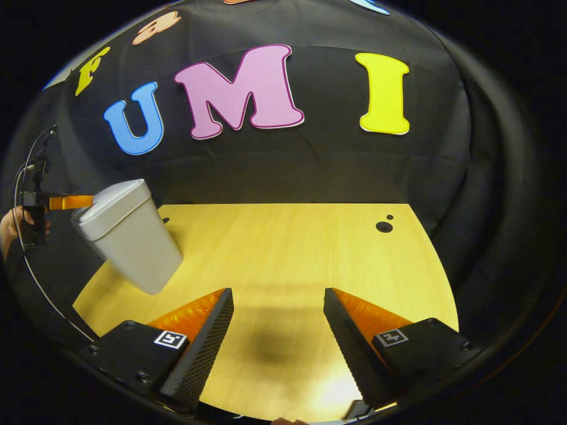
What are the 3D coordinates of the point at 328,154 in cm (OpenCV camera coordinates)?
(13.6, -19.8, 53.4)

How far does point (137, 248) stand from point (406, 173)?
82.2cm

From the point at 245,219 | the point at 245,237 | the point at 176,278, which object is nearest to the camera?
the point at 176,278

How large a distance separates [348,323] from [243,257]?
44.7 centimetres

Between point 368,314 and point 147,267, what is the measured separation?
494 mm

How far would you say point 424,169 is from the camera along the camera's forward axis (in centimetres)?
49.9

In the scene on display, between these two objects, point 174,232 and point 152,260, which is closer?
point 152,260

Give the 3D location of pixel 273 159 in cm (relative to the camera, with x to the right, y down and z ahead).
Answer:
(-3.0, -18.9, 56.7)

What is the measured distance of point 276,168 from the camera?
0.592m

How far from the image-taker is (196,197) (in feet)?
2.353

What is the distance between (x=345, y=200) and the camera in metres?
0.650

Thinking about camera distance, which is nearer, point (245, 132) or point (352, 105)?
point (352, 105)

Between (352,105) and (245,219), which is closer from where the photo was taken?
(352,105)

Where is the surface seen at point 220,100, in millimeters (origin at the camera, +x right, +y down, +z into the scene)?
(-172, -370, 430)

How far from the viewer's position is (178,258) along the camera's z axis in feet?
1.587

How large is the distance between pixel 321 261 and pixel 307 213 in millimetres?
230

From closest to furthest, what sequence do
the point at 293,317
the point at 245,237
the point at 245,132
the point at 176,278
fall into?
the point at 293,317 < the point at 176,278 < the point at 245,132 < the point at 245,237

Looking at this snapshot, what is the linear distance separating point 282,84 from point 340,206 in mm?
492

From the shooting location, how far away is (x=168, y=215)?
74.2 cm

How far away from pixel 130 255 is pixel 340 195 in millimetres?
663

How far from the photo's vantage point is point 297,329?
1.010 feet

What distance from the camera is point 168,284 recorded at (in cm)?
42.6

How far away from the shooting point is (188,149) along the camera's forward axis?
1.833 ft
